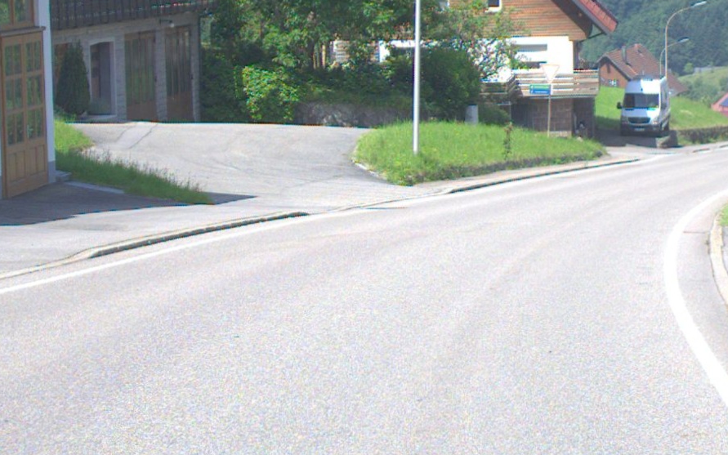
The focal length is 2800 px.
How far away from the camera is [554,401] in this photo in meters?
16.2

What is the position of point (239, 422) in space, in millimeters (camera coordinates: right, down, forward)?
(-654, 1023, 14812)

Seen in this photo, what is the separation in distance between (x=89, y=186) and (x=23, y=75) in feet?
13.0

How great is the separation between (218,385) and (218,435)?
2720 millimetres

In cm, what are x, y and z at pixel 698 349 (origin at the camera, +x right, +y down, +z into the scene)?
(240, 87, 2006)

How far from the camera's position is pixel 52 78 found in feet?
164

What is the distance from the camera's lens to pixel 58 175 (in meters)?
50.1

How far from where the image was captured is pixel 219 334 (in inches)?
830

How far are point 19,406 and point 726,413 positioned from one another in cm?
394

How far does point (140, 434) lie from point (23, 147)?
34447mm

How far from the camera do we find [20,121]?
158 feet

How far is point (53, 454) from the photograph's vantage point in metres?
13.4

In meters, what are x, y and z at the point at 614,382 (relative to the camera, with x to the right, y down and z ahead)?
(1.55, 0.96, 17.34)

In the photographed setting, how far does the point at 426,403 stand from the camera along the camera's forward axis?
1593cm

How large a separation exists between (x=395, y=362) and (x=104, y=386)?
8.46ft

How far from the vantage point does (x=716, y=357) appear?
63.5 ft

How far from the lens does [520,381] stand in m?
17.4
